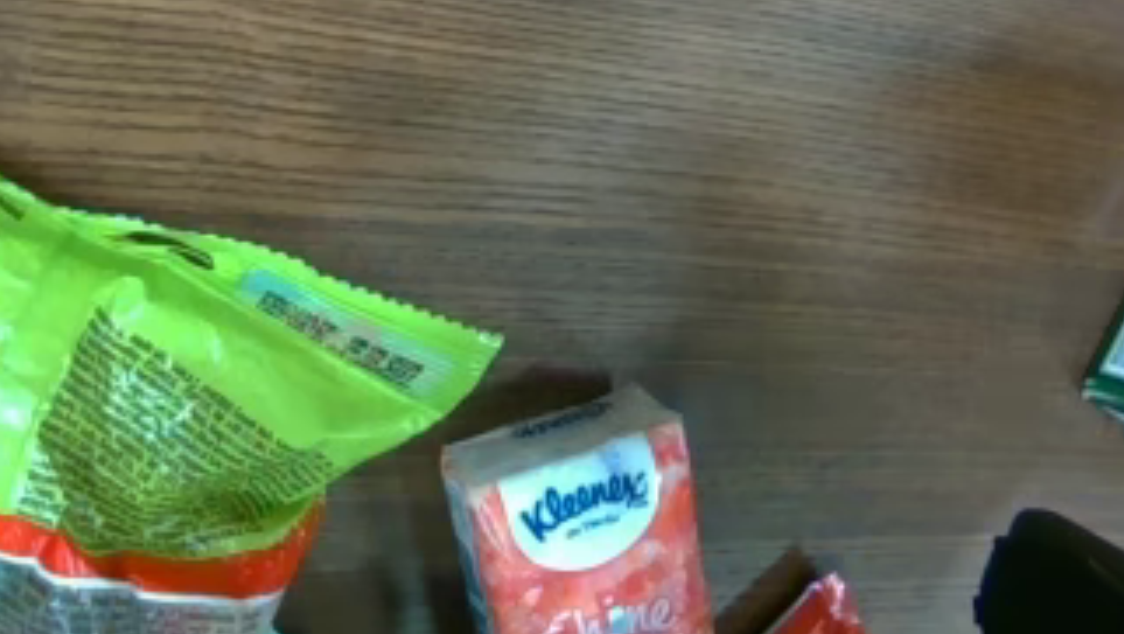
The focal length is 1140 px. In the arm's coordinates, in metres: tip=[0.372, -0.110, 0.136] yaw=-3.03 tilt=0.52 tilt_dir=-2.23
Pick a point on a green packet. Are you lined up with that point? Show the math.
Green packet: at (78, 387)
Spot straight below the gripper: (189, 314)
Gap right in the image ~ -0.019 m
Gap up in the image ~ -0.010 m
Image right, in the arm's axes = (cos(yaw), sin(yaw)) = (cos(-3.03), sin(-3.03)) = (-0.994, -0.111)
Image up, in the arm's axes = (-sin(yaw), cos(yaw)) = (0.111, -0.994)
Move = gap right * image right + gap up * image up = -0.019 * (-0.994, -0.111) + (-0.010) * (0.111, -0.994) = (0.018, 0.012) m
New position = tip + move = (0.372, -0.110) + (0.018, 0.012) = (0.390, -0.098) m
Length of the move = sqrt(0.018**2 + 0.012**2) = 0.022 m
Lined up (within 0.02 m)? 0.022 >= 0.02, so no
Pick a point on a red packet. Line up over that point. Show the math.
Red packet: at (569, 485)
Spot straight below the gripper: (189, 314)
Gap right in the image ~ 0.082 m
Gap up in the image ~ -0.045 m
Image right, in the arm's axes = (cos(yaw), sin(yaw)) = (cos(-3.03), sin(-3.03)) = (-0.994, -0.111)
Image up, in the arm's axes = (-sin(yaw), cos(yaw)) = (0.111, -0.994)
Move = gap right * image right + gap up * image up = 0.082 * (-0.994, -0.111) + (-0.045) * (0.111, -0.994) = (-0.087, 0.036) m
New position = tip + move = (0.372, -0.110) + (-0.087, 0.036) = (0.285, -0.074) m
Length of the move = sqrt((-0.087)**2 + 0.036**2) = 0.094 m
Lined up before moving (within 0.02 m)? 0.094 >= 0.02, so no
